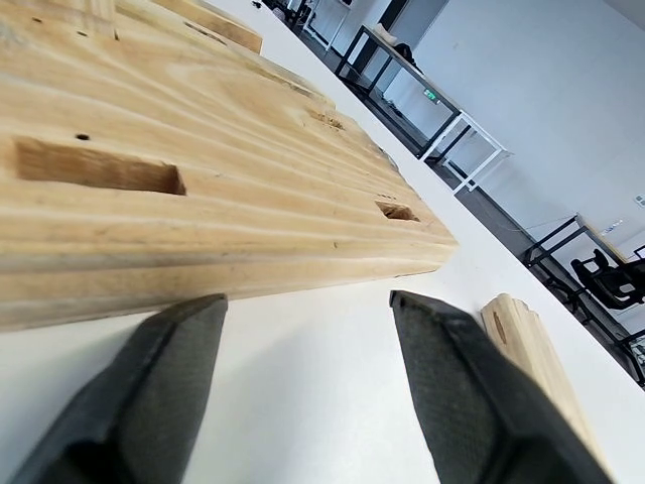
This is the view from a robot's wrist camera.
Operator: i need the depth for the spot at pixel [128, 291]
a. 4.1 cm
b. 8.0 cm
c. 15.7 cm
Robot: b
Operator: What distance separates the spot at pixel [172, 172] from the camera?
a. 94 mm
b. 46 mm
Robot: a
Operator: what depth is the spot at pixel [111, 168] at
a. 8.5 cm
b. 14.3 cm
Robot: a
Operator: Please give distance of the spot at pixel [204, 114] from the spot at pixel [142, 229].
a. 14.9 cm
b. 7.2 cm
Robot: b
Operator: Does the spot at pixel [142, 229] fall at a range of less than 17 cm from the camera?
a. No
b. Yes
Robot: b
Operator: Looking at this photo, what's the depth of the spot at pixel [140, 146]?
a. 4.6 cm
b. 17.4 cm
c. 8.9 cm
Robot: c
